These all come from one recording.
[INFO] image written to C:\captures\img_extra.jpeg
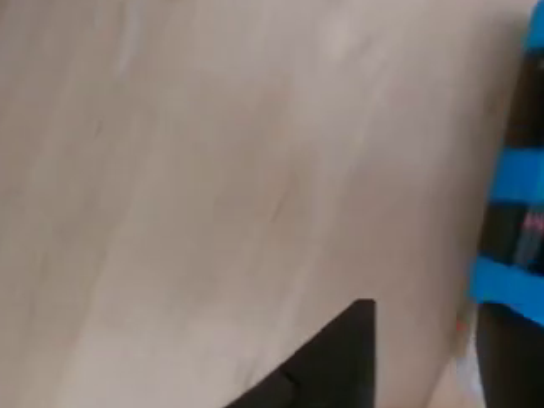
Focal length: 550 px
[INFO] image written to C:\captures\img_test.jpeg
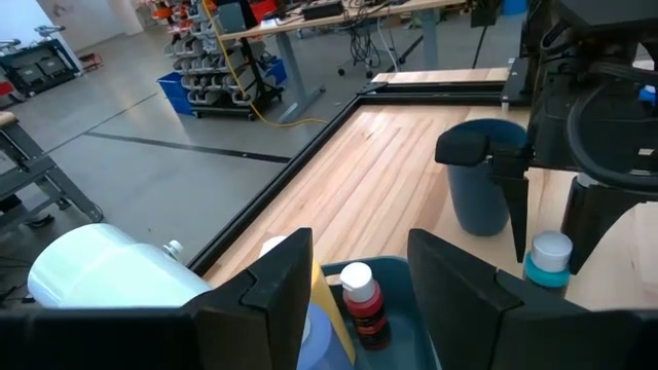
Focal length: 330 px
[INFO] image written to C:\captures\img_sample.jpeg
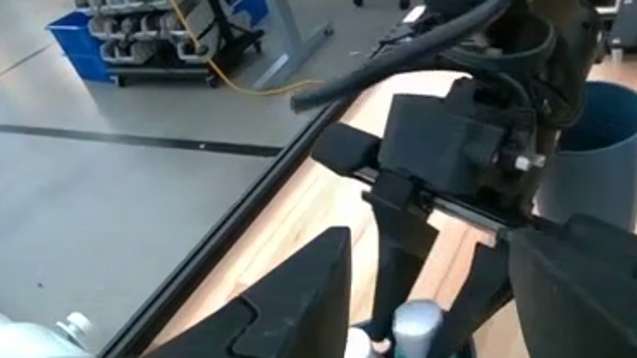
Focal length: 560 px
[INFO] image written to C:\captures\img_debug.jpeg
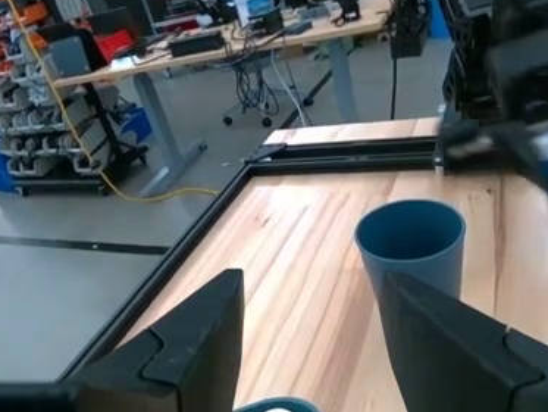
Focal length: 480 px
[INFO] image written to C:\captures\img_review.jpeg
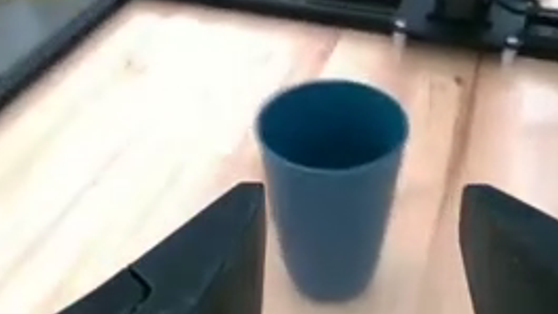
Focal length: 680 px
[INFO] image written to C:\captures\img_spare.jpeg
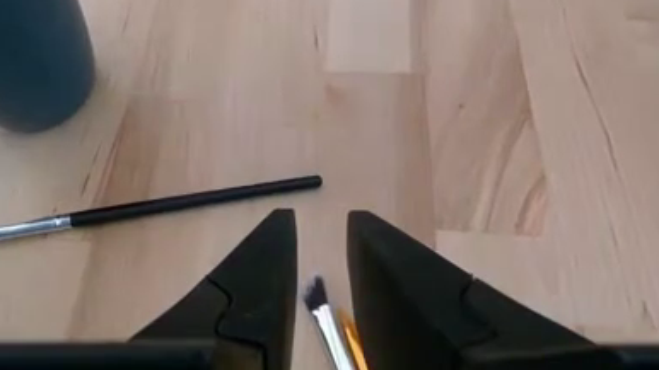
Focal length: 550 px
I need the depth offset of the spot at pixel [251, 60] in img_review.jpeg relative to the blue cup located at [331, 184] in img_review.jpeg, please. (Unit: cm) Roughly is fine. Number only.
32

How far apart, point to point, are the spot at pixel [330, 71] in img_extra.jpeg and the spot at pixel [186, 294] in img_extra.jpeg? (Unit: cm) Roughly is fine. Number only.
6

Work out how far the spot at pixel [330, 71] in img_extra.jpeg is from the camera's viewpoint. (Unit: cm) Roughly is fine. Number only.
13

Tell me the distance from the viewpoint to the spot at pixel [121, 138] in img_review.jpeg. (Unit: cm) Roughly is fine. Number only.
59

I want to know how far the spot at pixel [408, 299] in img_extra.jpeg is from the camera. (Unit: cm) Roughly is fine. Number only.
14

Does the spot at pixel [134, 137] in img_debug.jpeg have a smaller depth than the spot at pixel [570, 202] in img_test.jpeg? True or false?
false

